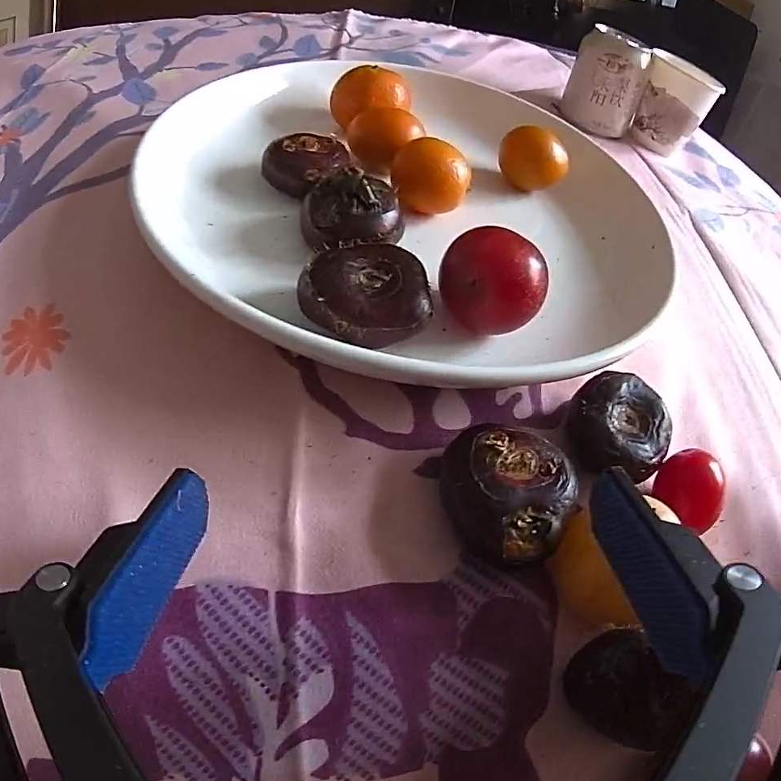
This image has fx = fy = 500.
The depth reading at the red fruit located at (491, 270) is 6.4 in.
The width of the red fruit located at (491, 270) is 1.5 in.
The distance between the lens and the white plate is 7.8 in.
